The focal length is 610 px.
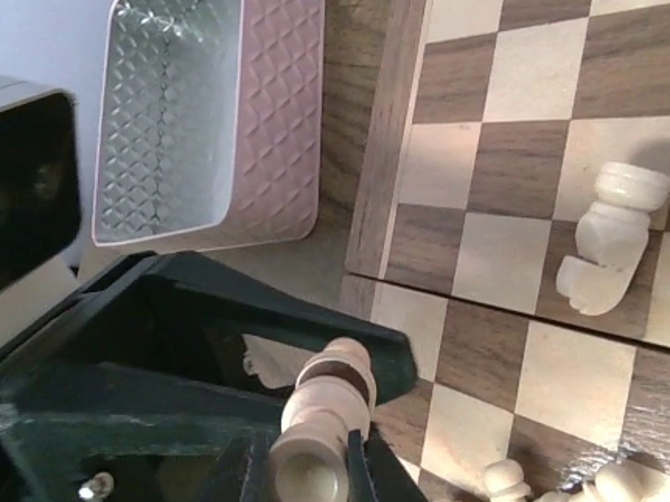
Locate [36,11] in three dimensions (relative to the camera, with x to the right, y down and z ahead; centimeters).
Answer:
(-25.9, -20.8, 50.9)

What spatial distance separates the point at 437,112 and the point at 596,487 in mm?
129

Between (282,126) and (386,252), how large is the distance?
3.67 inches

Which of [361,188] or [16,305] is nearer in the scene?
[16,305]

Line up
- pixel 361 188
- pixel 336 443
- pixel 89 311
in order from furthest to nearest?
pixel 361 188 > pixel 89 311 > pixel 336 443

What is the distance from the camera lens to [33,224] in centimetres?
14.0

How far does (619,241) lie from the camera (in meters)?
0.163

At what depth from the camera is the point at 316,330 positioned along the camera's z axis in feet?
0.522

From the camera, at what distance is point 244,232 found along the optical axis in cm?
28.8

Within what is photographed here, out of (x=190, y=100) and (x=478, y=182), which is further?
(x=190, y=100)

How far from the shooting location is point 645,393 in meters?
0.157

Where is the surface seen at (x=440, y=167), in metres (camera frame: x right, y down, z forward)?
(0.036, -0.029, 0.214)

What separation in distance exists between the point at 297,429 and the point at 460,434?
4.74 inches

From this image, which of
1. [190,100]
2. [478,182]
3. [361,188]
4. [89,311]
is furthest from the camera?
[190,100]

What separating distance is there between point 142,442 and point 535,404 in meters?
0.113

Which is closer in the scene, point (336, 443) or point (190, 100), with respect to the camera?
point (336, 443)

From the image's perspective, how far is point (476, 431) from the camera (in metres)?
0.193

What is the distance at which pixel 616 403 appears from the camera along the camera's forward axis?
162 millimetres

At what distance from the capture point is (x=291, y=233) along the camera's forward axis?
0.298 meters

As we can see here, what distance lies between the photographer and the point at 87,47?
54.4 cm

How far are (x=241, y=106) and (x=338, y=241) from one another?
3.00 inches

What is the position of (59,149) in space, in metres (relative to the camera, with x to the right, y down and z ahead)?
(-0.067, -0.025, 0.144)
